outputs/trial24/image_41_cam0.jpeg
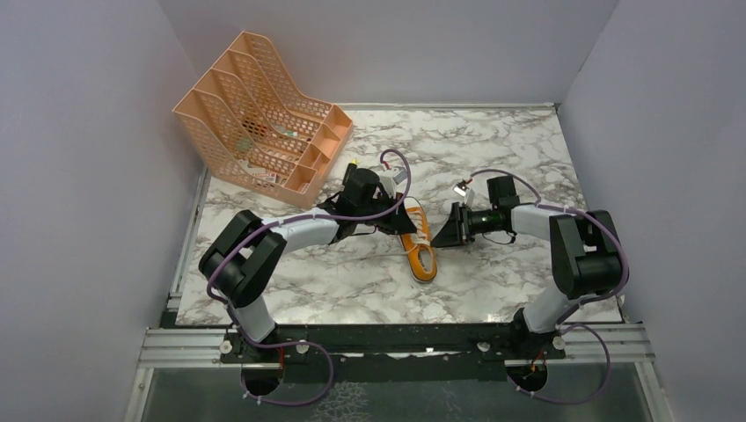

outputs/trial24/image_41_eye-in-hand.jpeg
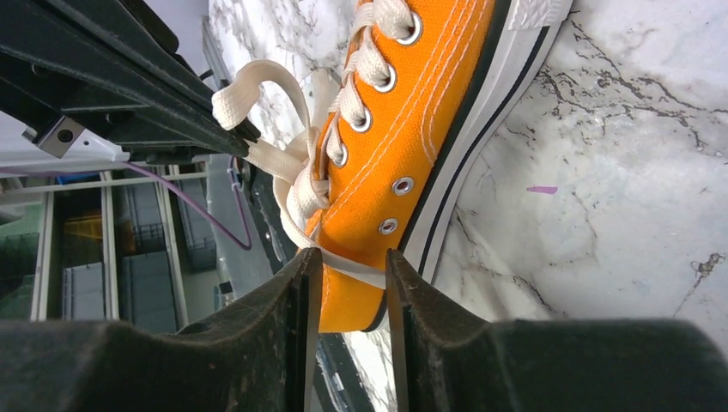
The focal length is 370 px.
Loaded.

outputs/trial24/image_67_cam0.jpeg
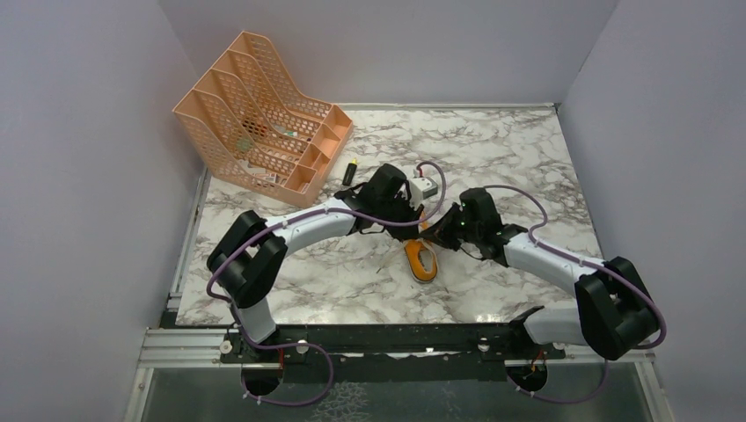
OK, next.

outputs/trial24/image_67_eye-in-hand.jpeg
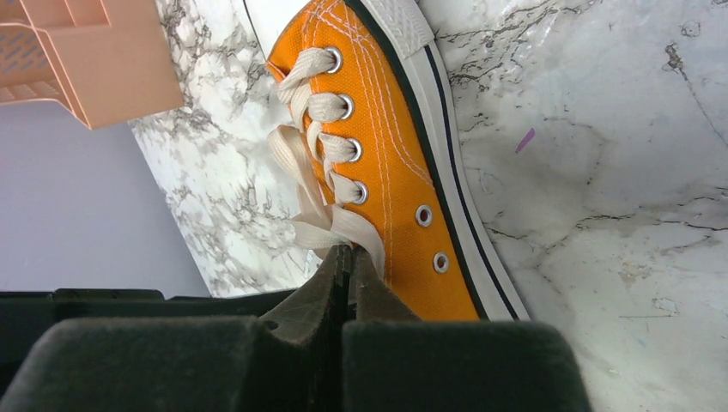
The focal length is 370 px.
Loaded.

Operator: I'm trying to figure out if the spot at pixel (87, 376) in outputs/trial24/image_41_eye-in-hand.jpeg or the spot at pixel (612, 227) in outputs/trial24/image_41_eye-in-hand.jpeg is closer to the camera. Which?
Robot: spot at pixel (87, 376) in outputs/trial24/image_41_eye-in-hand.jpeg
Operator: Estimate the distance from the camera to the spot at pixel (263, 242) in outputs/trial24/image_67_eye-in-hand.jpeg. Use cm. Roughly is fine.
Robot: 39
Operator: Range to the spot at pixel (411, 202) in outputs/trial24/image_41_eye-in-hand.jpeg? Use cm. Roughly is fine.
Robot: 14
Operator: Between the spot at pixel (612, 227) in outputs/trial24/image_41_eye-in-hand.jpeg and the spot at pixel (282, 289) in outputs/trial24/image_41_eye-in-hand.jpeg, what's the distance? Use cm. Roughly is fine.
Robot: 10
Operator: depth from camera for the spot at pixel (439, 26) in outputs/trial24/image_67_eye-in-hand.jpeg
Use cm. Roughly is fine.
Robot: 15
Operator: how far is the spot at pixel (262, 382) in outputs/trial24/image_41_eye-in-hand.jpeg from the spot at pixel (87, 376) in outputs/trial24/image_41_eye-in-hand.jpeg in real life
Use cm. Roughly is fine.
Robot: 4
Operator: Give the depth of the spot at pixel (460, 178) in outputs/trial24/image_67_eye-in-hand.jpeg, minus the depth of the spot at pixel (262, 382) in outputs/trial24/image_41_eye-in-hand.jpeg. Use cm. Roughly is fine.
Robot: 10
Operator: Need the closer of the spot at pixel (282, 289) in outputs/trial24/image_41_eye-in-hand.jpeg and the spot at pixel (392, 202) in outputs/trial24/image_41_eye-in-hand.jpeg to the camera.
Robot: spot at pixel (282, 289) in outputs/trial24/image_41_eye-in-hand.jpeg
